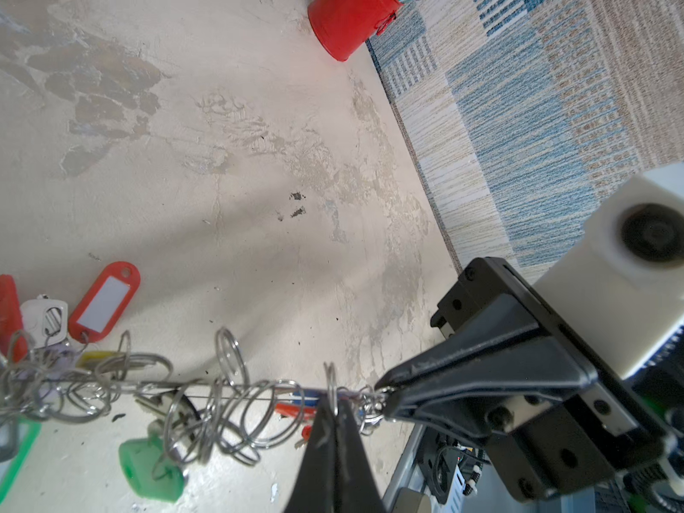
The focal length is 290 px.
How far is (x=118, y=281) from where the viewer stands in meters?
0.182

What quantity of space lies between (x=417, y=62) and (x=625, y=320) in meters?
0.612

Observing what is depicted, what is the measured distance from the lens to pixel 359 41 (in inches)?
17.52

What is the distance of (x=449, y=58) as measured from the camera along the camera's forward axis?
21.84 inches

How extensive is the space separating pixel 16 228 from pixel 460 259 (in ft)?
2.276

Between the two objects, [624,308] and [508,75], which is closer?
[624,308]

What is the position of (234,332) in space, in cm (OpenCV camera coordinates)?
(-8.8, 5.7, 23.2)

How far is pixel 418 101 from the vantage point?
2.008ft

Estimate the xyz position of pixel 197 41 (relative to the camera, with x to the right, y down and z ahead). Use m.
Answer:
(-0.142, -0.197, 0.271)

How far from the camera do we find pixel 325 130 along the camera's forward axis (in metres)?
0.391

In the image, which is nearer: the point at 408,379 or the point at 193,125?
the point at 408,379

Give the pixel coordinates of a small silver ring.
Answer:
(331, 377)

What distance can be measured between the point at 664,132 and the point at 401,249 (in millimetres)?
418

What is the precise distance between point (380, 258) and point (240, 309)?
0.747 feet

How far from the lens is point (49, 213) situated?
0.164 meters

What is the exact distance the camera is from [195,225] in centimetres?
22.8

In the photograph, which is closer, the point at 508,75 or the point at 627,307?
the point at 627,307

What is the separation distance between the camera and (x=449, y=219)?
65.9 centimetres
